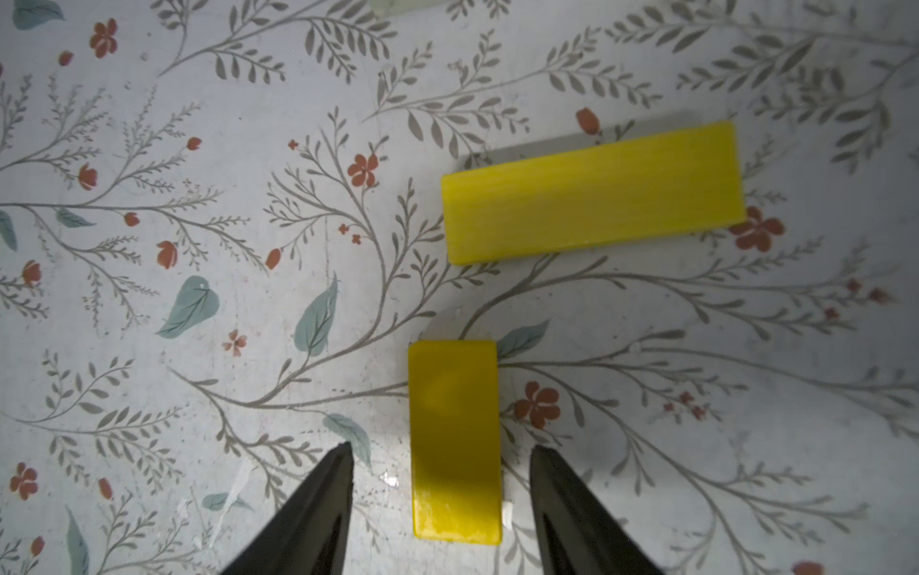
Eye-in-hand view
<question>How does the arm need to move the fingertips, in the gripper frame, to reach the longer yellow block located at 592,195?
a: left by 1.8 inches, down by 2.6 inches, forward by 1.5 inches
b: right by 1.8 inches, down by 2.6 inches, forward by 1.5 inches
c: right by 1.8 inches, up by 2.6 inches, forward by 1.5 inches
d: left by 1.8 inches, up by 2.6 inches, forward by 1.5 inches</question>
<answer>c</answer>
<question>how far forward along the gripper's pointing direction is the short yellow block located at 455,437 relative to the finger tips
[inches]</question>
<answer>0.4 inches.</answer>
<question>Relative to my fingertips, how far to the side is the short yellow block located at 455,437 in inches?</question>
<answer>Right by 0.1 inches.</answer>
